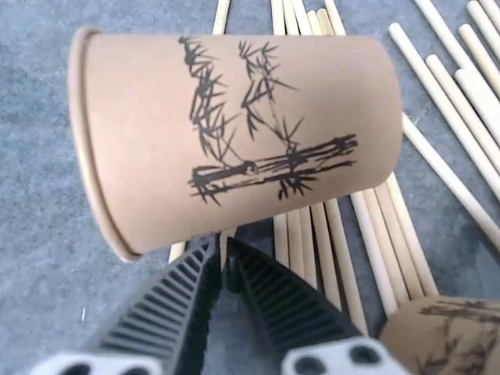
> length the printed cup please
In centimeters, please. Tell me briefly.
Best guess, 7.8 centimeters.
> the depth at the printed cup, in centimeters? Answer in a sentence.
The printed cup sits about 7.9 centimeters away.
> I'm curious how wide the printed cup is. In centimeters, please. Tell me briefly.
4.8 centimeters
